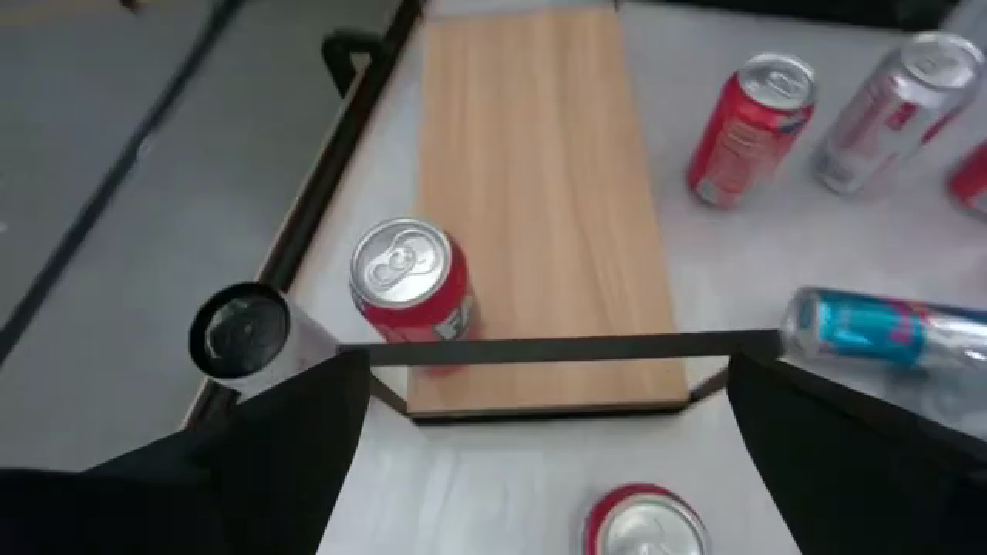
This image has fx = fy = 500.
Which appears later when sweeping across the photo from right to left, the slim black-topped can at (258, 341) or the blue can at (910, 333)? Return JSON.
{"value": "the slim black-topped can"}
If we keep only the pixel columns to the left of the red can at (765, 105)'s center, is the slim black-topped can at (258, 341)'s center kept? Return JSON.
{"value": "yes"}
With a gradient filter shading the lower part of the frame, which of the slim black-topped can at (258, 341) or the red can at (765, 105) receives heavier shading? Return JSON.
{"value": "the slim black-topped can"}
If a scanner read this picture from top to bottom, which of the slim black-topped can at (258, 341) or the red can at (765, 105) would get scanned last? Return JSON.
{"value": "the slim black-topped can"}
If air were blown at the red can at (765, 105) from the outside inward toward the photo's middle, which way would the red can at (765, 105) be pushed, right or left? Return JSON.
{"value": "left"}
